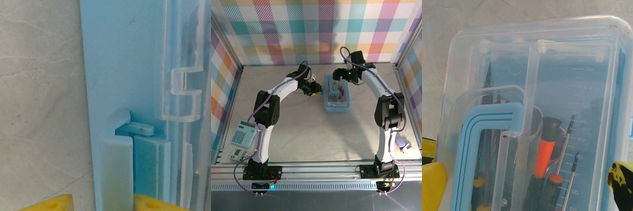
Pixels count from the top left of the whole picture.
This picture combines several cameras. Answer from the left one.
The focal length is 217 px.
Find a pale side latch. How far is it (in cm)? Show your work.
Position in the image: (117, 195)
Edges: (101, 182), (133, 182)
Size in the image = 133 - 101 = 32 px
Real size: about 1.2 cm
Depth = focal length * real size / size in the image = 217 * 1.2 / 32 = 8.1 cm
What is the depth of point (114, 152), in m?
0.076
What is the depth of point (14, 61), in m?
0.115
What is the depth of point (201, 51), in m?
0.082
